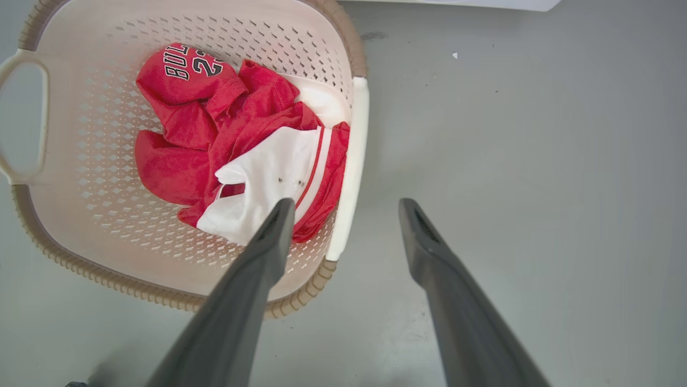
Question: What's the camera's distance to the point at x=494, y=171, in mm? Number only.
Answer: 304

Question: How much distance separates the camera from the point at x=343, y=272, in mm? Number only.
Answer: 347

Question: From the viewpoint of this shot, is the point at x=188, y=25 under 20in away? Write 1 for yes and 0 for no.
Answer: 1

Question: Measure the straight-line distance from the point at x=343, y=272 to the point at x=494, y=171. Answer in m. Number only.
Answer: 0.221

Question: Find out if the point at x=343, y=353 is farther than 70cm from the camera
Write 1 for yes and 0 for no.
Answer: 0

